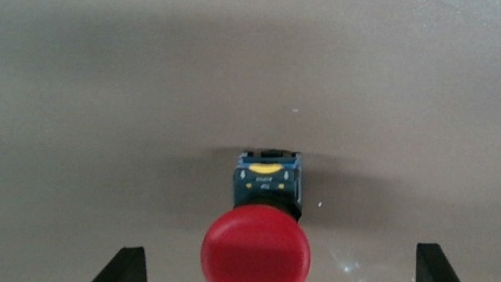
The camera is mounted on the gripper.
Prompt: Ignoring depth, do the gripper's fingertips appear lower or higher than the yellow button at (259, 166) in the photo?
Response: In the photo, the gripper's fingertips appear lower than the yellow button at (259, 166).

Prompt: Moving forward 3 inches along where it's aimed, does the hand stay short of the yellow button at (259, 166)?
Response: No.

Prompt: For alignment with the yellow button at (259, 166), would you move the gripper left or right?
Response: It's left for the yellow button at (259, 166).

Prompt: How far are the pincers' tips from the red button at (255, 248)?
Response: It's 1.2 centimetres.

